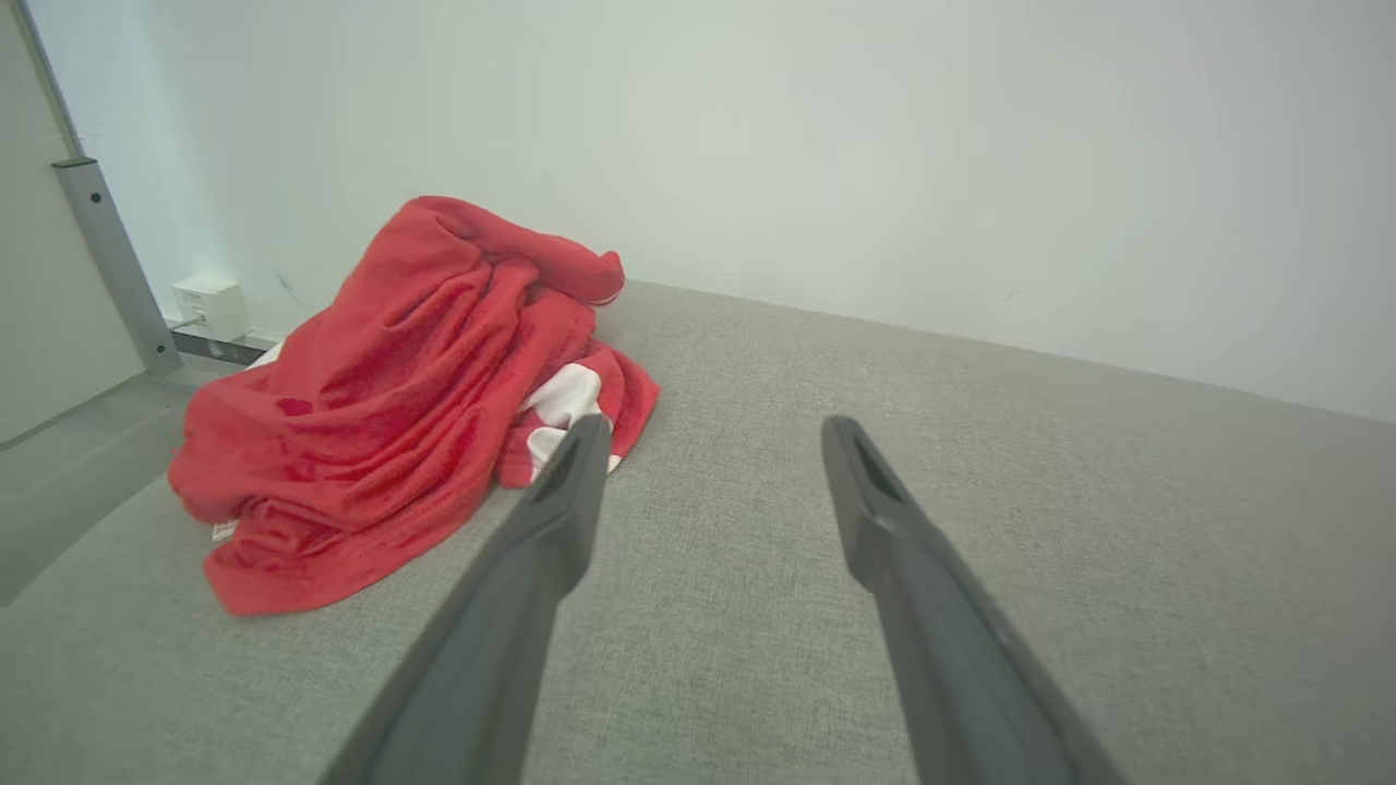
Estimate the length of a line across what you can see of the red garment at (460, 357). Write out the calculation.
Actual size ≈ 24.6 cm
Endpoints: (180, 498), (623, 276)
Size in pixels = √((623 − 180)² + (498 − 276)²) = 496 px
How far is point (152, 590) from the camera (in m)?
0.21
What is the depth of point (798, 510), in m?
0.26
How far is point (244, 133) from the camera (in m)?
0.71
